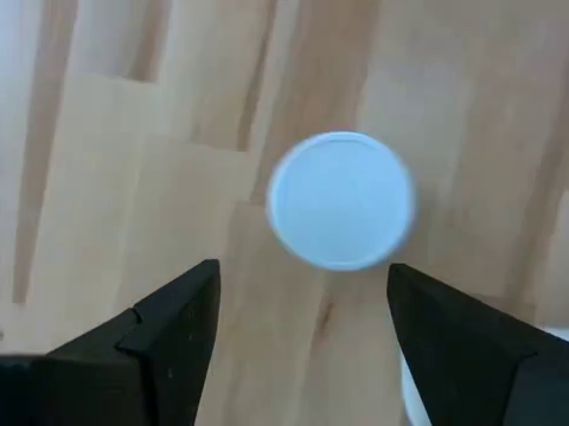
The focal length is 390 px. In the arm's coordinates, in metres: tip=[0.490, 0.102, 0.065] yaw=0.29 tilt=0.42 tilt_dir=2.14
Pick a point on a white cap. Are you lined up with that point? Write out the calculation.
White cap: pixel (341, 188)
Where the gripper would land: (315, 268)
Offset right in the image ≈ 0.008 m
Offset up in the image ≈ 0.026 m
Image right, in the arm's axes = (cos(yaw), sin(yaw)) = (cos(0.29), sin(0.29)) = (0.958, 0.286)
Image up, in the arm's axes = (-sin(yaw), cos(yaw)) = (-0.286, 0.958)
Move = offset right × image right + offset up × image up = 0.008 × (0.958, 0.286) + 0.026 × (-0.286, 0.958) = (0.000, 0.027) m
Target = tip + move = (0.490, 0.102) + (0.000, 0.027) = (0.490, 0.129) m
Distance to move = √(0.000² + 0.027²) = 0.027 m
Lined up (within 0.02 m)? 0.027 ≥ 0.02, so no
